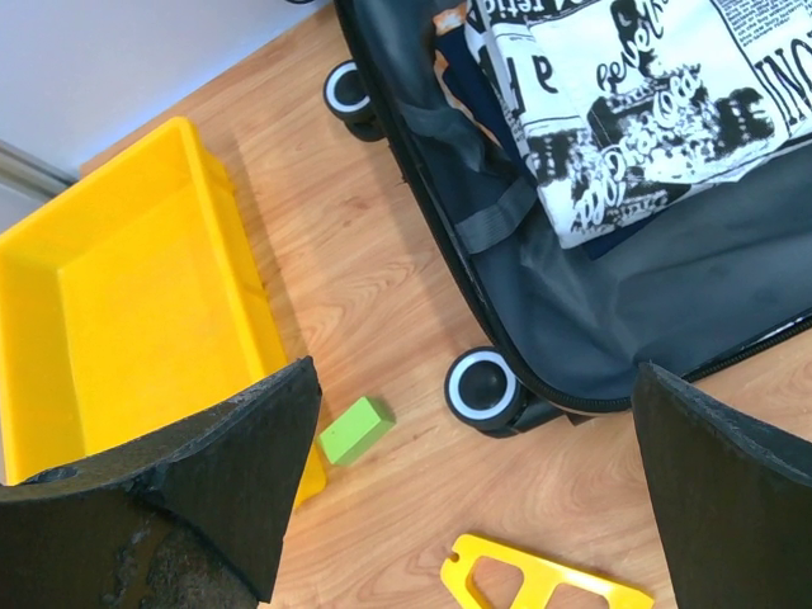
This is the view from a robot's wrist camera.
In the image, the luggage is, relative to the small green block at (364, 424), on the right.
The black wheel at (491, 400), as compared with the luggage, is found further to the left in the image.
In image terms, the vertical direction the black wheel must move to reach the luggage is up.
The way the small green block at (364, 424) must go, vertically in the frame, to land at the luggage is up.
